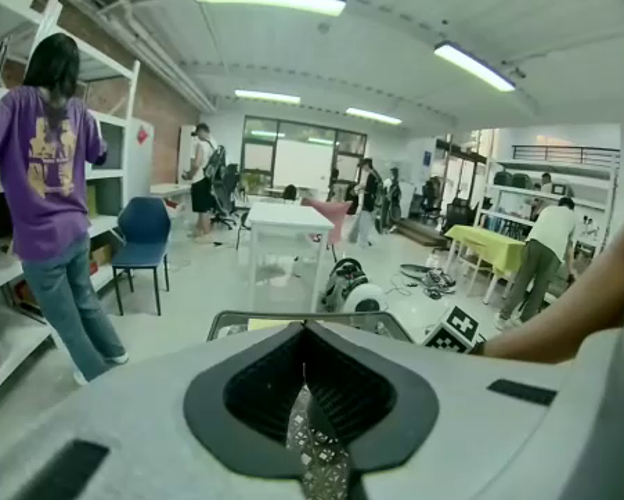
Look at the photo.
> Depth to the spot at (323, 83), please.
About 295.0cm
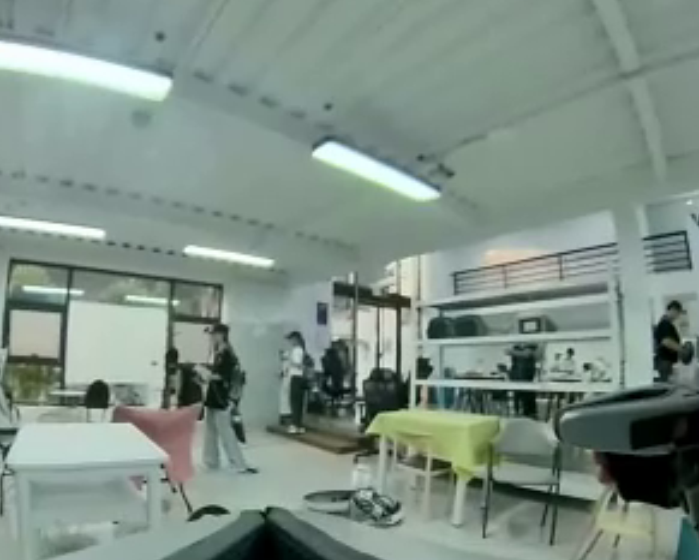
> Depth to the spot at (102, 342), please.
About 412.6cm
